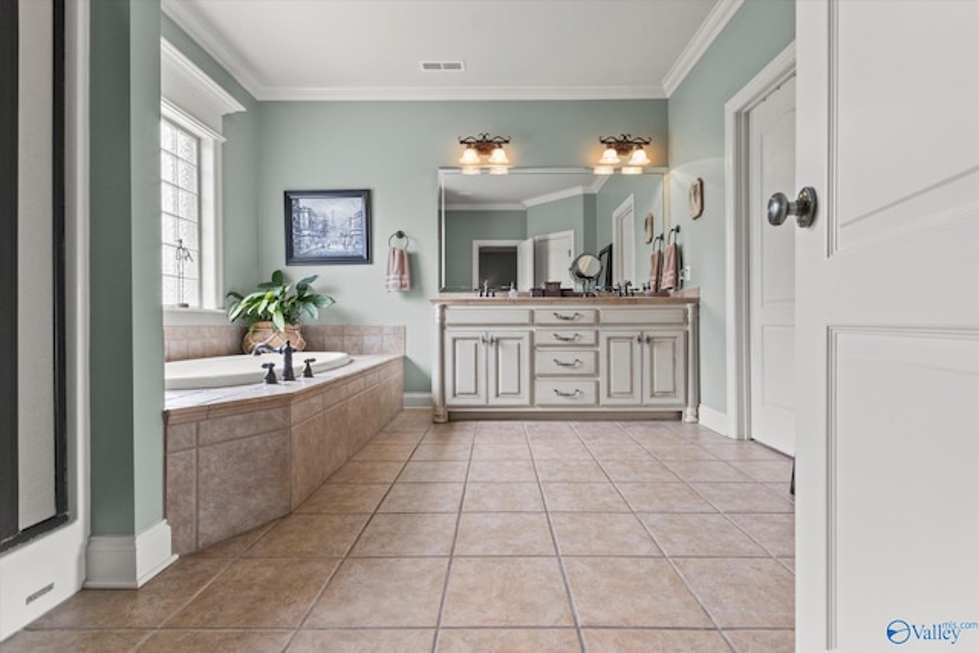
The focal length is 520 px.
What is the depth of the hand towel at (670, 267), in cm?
364.8
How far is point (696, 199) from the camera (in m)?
3.316
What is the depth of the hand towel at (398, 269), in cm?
386.9
